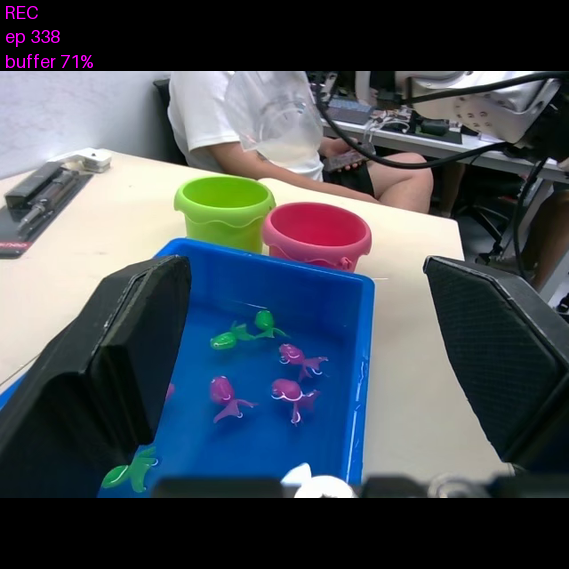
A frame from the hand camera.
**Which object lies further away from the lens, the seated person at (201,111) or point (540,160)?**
The seated person at (201,111)

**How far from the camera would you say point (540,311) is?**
Roughly 2.5 inches

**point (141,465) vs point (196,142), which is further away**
Point (196,142)

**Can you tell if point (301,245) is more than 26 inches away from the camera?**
No

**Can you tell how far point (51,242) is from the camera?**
Roughly 17.5 inches

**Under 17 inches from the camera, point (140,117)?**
No

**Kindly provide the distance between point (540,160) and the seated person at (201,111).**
Roughly 26.4 inches

